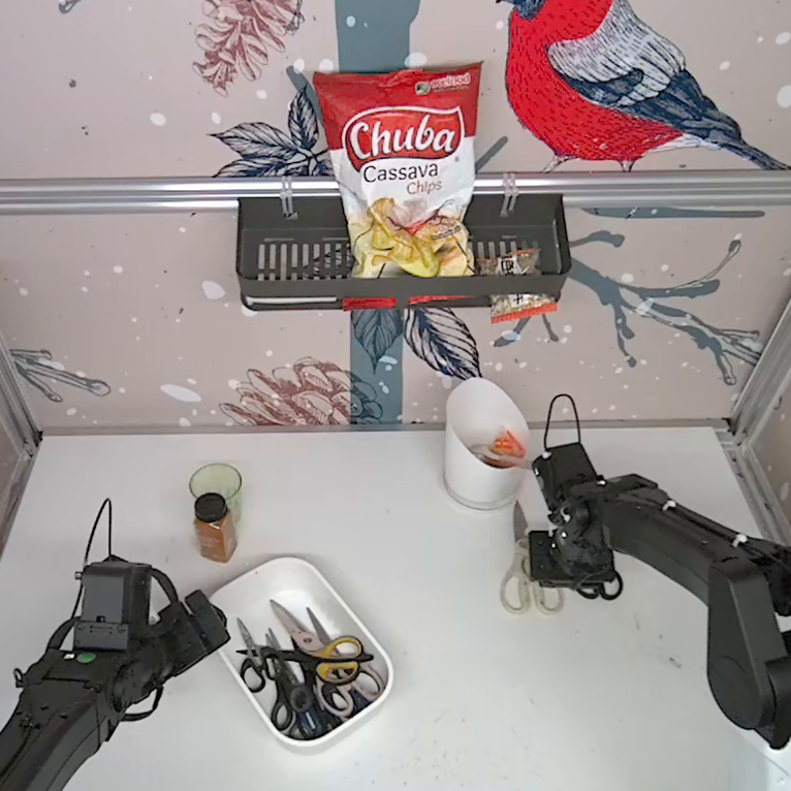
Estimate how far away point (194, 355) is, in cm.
118.8
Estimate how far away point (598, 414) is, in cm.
127.2
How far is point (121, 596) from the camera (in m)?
0.68
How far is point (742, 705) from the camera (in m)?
0.56
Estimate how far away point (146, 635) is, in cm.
73.9
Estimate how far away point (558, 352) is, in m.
1.20
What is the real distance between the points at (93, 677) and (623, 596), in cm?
71.7
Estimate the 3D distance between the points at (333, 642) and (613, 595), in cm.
39.2
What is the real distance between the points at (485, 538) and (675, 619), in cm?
27.4
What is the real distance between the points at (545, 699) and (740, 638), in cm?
40.9
